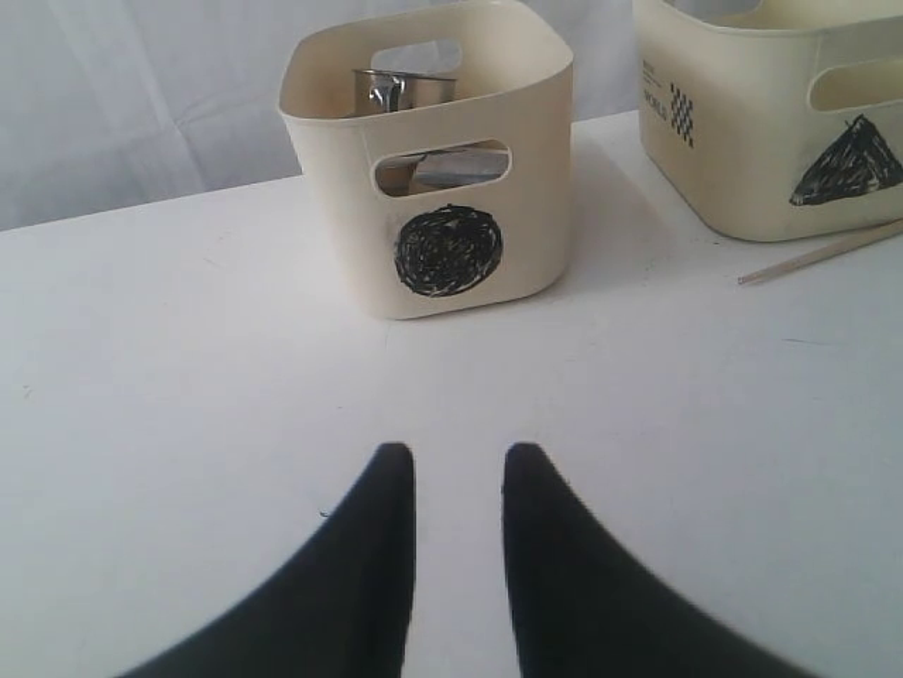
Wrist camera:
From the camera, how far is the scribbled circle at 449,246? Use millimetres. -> It's about 431 millimetres away.
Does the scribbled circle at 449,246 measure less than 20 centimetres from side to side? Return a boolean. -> true
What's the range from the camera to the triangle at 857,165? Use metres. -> Looks like 0.443 metres.
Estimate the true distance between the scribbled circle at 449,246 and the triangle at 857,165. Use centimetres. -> Straight line: 26.3 centimetres.
